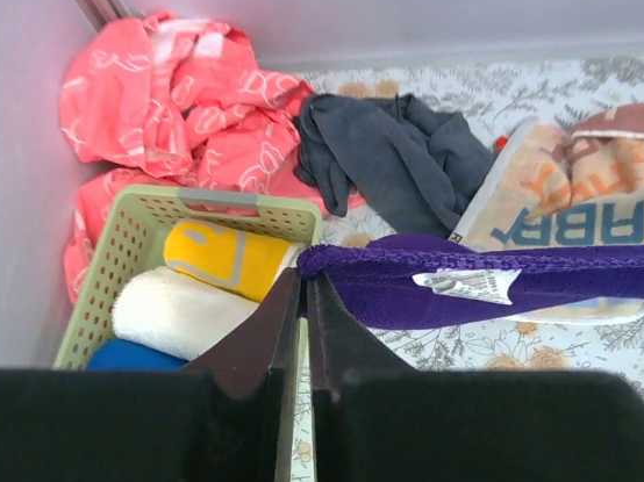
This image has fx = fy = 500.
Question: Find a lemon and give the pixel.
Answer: I can't tell, because I don't see any lemon.

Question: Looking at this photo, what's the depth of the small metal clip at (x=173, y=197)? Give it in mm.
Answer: I can't tell, because I don't see any small metal clip.

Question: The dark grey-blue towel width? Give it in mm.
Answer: ~196 mm

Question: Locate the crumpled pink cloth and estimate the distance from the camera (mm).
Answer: (x=167, y=105), 489 mm

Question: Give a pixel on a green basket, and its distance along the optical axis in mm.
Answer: (x=114, y=267), 484 mm

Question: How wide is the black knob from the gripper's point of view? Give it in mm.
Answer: I can't see the black knob here.

